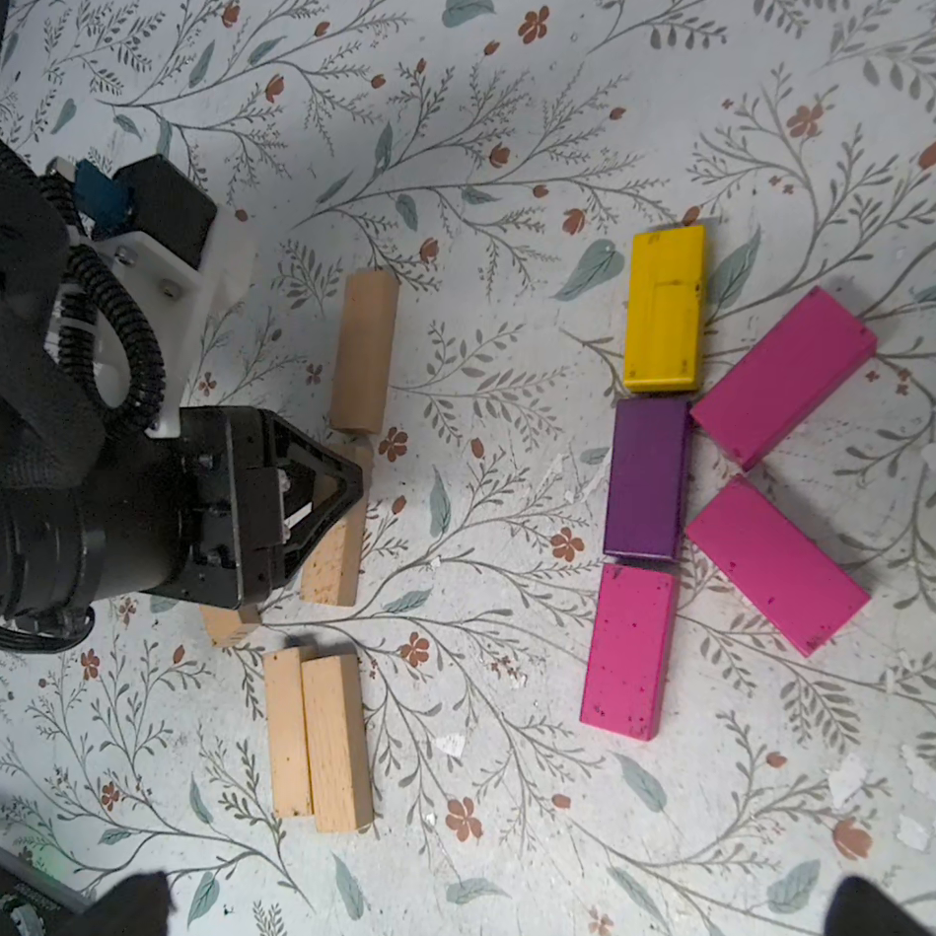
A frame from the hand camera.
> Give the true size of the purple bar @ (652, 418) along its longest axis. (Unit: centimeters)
~6.0 centimeters.
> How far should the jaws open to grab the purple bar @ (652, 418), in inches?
~1.1 inches.
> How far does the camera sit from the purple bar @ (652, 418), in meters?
~0.263 meters.
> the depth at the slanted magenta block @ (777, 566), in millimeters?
~237 millimeters.
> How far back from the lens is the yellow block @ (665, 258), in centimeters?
~26.7 centimeters.
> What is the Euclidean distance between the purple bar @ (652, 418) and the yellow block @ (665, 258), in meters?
~0.061 meters.
